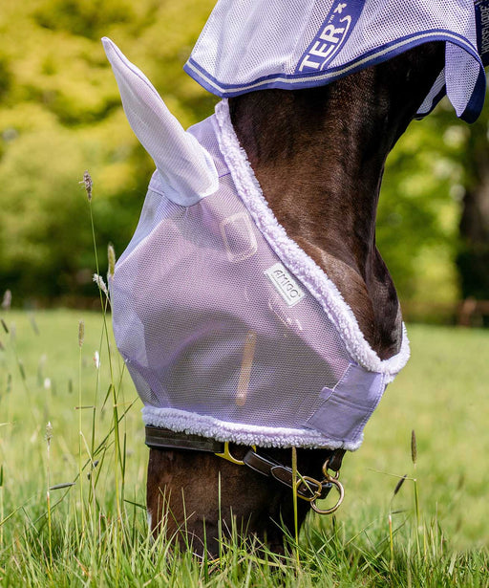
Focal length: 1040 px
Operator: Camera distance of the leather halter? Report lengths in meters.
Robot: 1.30
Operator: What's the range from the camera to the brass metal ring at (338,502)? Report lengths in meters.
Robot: 1.33
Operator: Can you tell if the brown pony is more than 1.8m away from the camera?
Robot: No
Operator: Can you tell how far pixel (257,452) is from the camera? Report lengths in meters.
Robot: 1.31
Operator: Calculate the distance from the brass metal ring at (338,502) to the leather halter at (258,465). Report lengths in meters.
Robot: 0.12
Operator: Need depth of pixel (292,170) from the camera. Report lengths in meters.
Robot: 1.33
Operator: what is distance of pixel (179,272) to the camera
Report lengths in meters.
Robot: 1.29
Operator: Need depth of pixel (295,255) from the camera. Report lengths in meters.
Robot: 1.27
